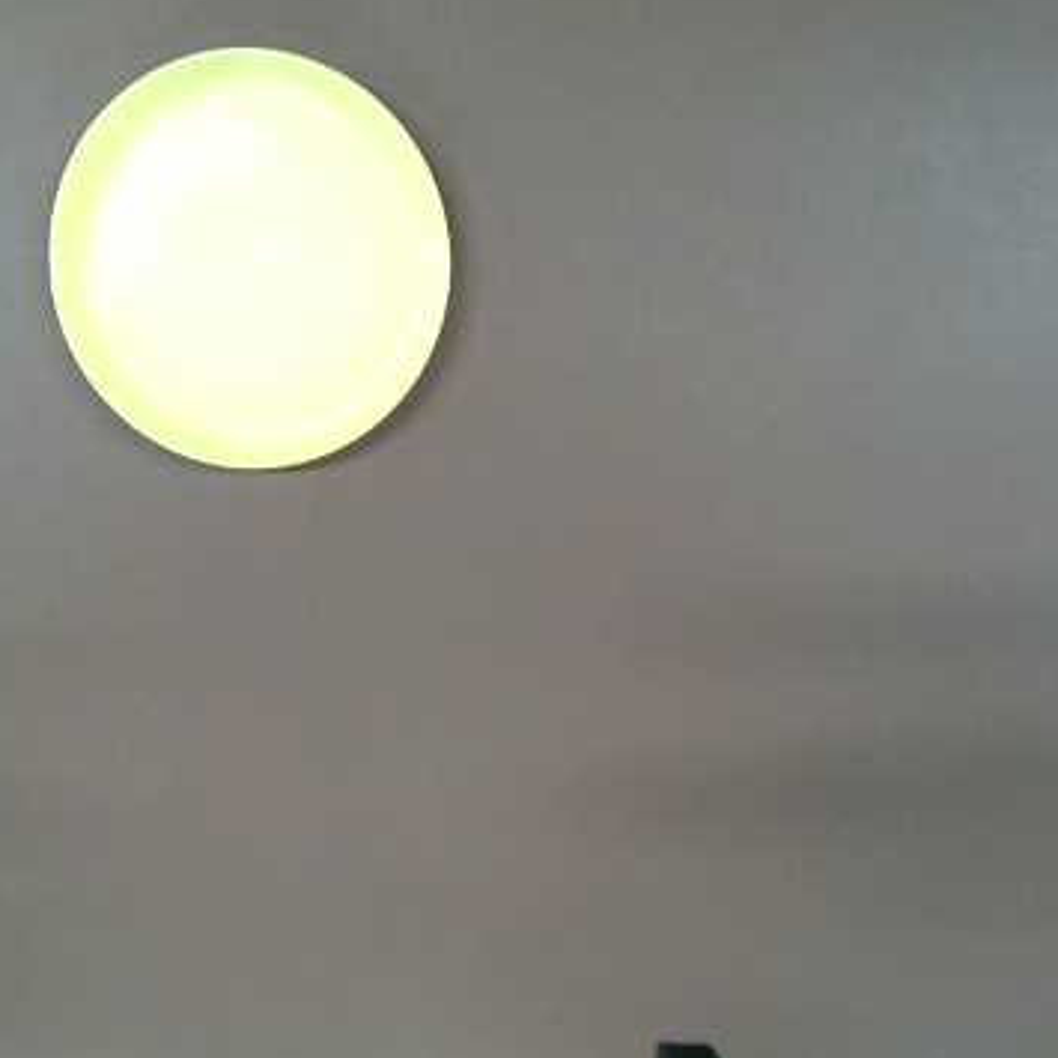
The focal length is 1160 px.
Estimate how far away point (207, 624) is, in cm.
58.6
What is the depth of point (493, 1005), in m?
0.634
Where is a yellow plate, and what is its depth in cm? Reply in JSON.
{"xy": [248, 210], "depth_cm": 53.1}
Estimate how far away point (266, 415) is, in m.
0.553
